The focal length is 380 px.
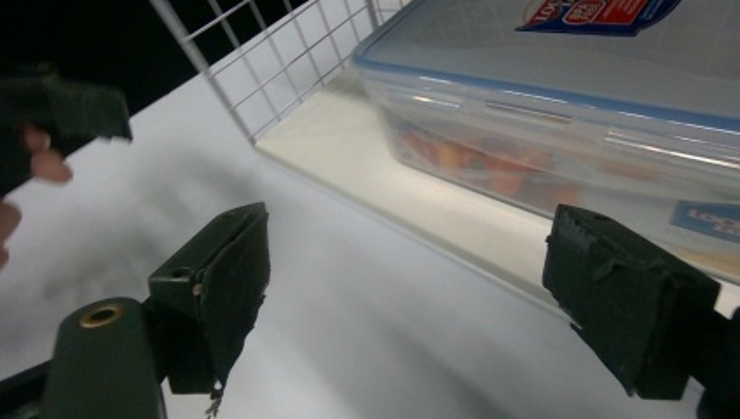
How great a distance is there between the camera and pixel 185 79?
511mm

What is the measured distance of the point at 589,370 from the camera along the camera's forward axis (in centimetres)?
14.1

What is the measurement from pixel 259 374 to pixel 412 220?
105 millimetres

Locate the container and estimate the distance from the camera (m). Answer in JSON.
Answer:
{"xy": [561, 114], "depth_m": 0.120}

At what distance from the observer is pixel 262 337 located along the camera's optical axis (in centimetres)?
19.1

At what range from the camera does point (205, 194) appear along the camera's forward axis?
28.7 cm

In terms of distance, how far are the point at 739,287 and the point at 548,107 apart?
9.3cm

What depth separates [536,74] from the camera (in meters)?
0.128

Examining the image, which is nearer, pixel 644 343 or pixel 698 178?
pixel 644 343

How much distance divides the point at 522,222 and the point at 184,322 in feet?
0.498

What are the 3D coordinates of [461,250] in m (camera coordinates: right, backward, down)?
(0.043, -0.179, 0.020)

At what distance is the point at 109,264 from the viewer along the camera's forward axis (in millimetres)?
265

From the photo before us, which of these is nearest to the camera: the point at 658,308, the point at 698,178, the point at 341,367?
the point at 658,308

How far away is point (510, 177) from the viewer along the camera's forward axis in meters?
0.164

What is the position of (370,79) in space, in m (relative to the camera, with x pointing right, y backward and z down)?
(0.001, -0.175, -0.060)

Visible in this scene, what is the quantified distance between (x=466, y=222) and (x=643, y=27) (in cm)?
10.0

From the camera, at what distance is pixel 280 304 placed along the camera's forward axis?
0.201m

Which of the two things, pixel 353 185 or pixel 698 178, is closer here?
pixel 698 178
